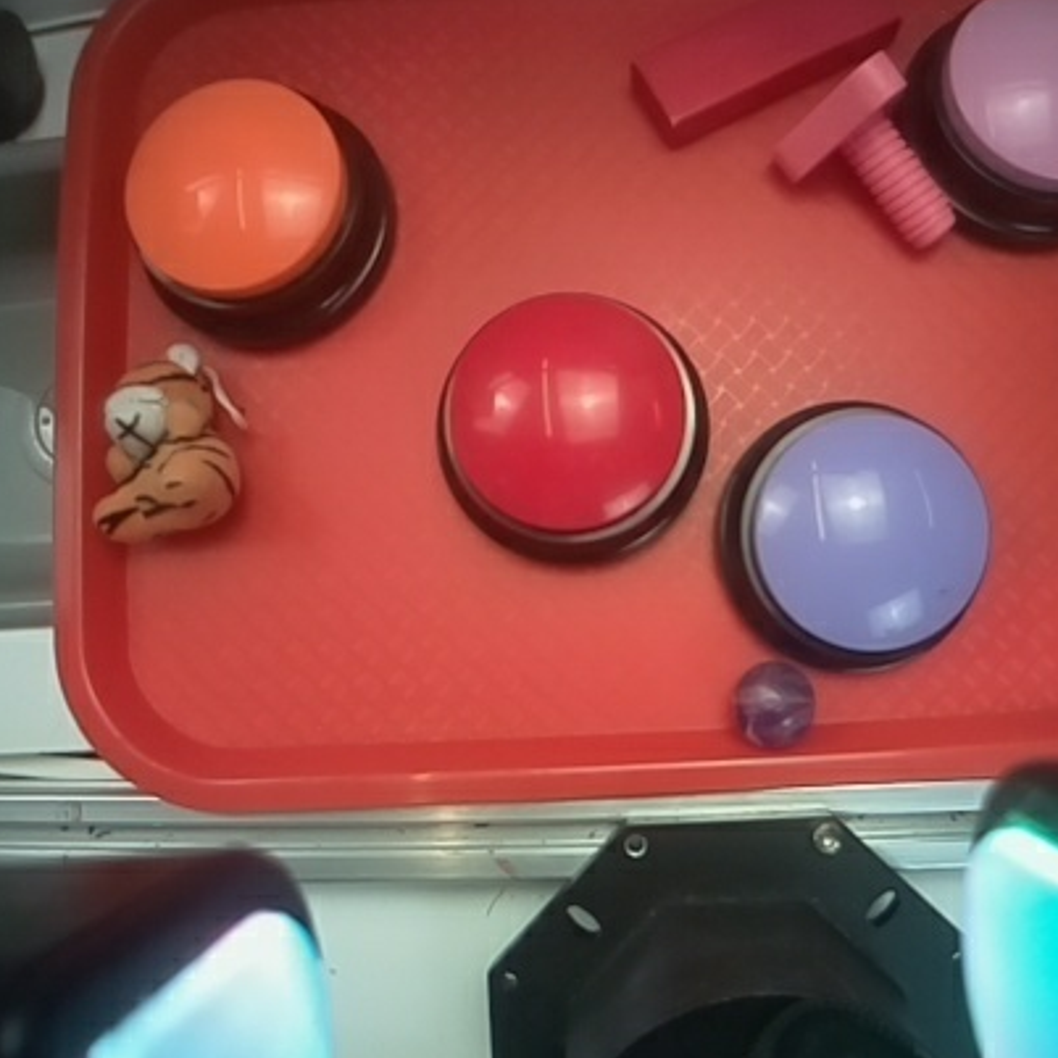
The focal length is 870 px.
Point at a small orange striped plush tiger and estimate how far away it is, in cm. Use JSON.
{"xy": [169, 461], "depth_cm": 25.8}
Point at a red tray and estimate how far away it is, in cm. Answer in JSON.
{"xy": [340, 651], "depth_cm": 28.8}
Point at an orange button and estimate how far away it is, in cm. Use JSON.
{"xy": [235, 177], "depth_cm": 25.9}
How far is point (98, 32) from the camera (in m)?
0.289
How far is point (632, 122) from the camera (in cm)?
30.2
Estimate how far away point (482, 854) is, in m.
0.285
